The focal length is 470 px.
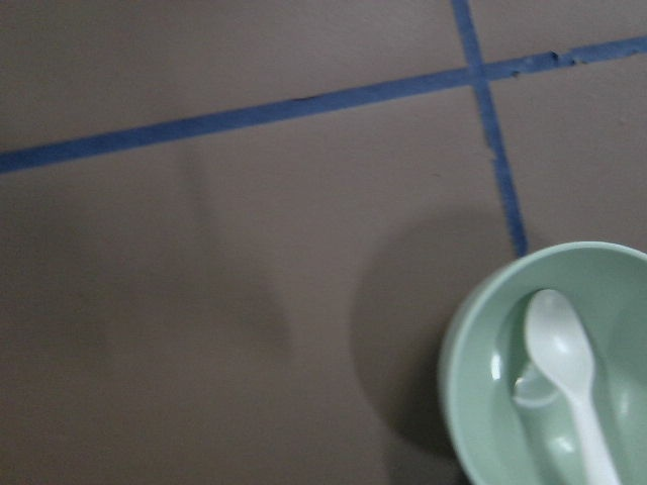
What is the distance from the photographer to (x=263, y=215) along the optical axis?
244 millimetres

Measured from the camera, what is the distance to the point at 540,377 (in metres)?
0.249

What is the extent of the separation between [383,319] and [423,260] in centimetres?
3.9

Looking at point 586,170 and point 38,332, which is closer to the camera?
point 38,332

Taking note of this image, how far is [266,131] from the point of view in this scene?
0.246 meters

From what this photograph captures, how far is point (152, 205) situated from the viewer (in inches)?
9.36

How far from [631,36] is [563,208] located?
0.111 metres

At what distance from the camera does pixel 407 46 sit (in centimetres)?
25.6

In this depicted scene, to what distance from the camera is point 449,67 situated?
259 millimetres

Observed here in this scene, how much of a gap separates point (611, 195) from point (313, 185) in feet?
0.564

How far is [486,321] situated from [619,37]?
185 millimetres

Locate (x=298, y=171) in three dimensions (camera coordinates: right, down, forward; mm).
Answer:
(-13, -39, 247)

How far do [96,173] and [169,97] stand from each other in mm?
53

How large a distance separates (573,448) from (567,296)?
0.081 metres

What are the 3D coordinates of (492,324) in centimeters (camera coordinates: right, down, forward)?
(8.9, 4.2, 24.8)

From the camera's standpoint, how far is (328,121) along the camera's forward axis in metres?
0.250

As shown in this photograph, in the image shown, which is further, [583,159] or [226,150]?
[583,159]

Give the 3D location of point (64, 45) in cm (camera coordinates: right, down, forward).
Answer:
(-13.0, -10.0, 23.4)

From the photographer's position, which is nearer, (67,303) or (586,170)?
(67,303)

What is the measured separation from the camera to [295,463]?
24.3 centimetres

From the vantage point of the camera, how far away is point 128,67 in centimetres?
23.8
